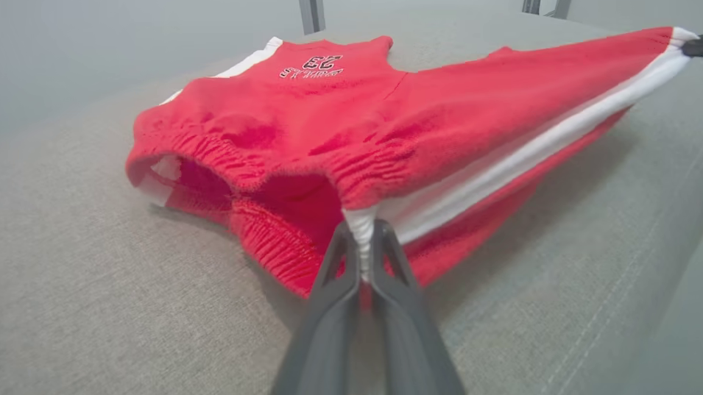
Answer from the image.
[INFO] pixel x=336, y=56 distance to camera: 37.2 centimeters
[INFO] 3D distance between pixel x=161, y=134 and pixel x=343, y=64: 21.0 centimeters
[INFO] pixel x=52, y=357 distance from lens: 15.6 centimeters
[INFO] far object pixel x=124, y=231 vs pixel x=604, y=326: Pixel x=124, y=231
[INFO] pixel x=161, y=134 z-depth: 18.7 centimeters
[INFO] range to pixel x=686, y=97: 30.5 centimeters
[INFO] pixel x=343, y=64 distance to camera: 35.1 centimeters
